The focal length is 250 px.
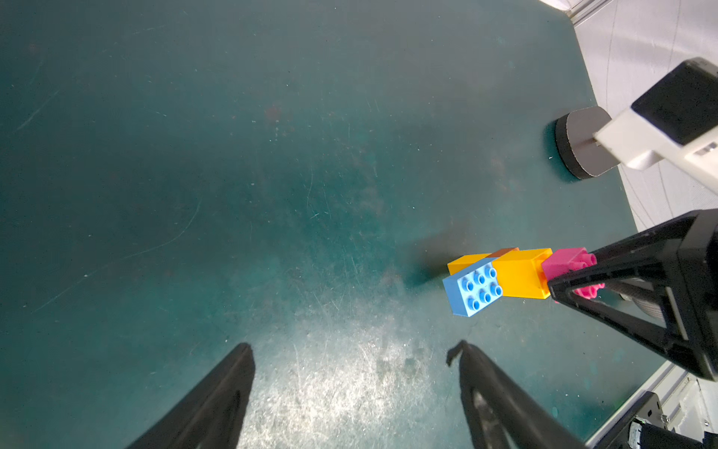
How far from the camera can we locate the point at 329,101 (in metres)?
0.262

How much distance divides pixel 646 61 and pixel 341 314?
0.818 meters

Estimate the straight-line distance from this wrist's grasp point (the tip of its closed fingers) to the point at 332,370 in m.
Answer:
0.136

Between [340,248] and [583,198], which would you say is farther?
[583,198]

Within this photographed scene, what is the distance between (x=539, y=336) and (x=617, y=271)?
0.665 feet

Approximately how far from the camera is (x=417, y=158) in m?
0.297

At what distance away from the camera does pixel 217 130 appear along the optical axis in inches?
8.26

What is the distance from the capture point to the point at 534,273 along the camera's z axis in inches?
8.01

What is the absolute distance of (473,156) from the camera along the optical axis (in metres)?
0.340

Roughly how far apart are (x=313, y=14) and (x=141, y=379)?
0.338 m

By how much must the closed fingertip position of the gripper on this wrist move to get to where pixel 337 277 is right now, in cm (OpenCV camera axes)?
(-1.7, -0.1, 13.3)

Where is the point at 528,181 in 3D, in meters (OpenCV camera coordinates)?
(0.263, -0.054, 0.383)

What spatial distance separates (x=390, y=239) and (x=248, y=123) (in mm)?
167

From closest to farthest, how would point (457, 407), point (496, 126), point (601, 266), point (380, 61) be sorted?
point (601, 266), point (457, 407), point (380, 61), point (496, 126)

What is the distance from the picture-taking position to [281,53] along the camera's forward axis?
249 millimetres

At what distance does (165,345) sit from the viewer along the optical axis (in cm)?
16.9

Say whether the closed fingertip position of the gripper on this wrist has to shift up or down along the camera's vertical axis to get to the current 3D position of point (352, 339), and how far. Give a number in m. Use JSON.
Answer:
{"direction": "down", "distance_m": 0.050}

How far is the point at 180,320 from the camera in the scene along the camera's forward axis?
0.175 metres

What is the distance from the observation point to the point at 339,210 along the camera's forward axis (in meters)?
0.242

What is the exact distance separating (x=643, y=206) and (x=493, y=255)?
1.796 ft

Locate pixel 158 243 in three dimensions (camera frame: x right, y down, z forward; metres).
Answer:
(-0.140, 0.016, 0.178)

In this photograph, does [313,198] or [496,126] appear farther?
[496,126]

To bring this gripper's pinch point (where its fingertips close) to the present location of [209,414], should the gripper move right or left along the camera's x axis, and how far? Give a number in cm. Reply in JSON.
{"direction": "left", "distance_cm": 4.0}

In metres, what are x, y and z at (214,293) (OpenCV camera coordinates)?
(-0.105, 0.052, 0.186)

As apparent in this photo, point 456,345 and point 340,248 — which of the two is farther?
point 456,345

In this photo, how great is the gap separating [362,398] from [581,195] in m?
0.487

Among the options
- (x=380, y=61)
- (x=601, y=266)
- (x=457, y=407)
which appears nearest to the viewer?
(x=601, y=266)
